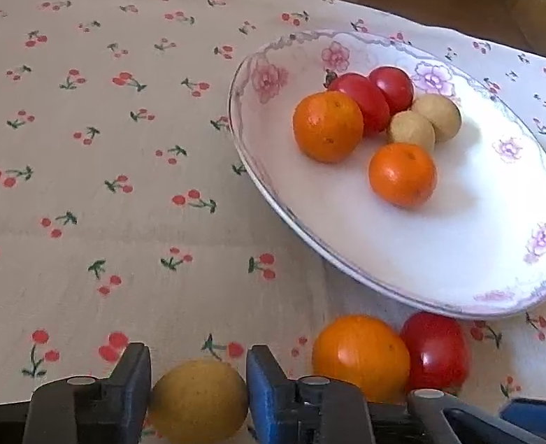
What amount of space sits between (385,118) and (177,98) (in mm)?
110

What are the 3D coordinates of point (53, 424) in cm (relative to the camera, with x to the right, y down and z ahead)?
(-3.7, 3.5, 8.0)

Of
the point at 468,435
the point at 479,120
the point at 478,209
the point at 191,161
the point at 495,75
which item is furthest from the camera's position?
the point at 495,75

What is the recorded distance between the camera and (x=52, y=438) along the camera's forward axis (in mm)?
76

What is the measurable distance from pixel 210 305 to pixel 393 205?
0.351 ft

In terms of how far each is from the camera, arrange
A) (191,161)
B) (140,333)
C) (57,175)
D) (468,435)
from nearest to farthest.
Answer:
(468,435), (140,333), (57,175), (191,161)

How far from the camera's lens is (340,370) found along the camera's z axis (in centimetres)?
17.3

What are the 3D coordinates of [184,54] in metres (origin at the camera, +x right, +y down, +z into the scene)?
(-0.050, -0.099, 0.297)

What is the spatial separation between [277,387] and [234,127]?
126mm

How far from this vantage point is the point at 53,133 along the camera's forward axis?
22.9 cm

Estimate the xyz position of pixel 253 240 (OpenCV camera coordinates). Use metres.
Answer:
(-0.008, 0.008, 0.223)

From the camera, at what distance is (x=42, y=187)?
208mm

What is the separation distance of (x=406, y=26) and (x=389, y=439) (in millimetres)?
352

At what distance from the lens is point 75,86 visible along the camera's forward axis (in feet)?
0.834

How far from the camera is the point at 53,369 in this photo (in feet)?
0.539

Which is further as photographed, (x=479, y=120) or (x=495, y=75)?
(x=495, y=75)

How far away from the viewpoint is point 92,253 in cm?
19.6

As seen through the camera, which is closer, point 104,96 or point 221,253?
point 221,253

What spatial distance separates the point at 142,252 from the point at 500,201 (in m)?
0.194

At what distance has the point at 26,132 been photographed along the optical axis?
224 millimetres

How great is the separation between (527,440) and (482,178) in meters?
0.227

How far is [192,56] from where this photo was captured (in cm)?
29.7

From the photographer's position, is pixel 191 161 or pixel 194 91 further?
pixel 194 91
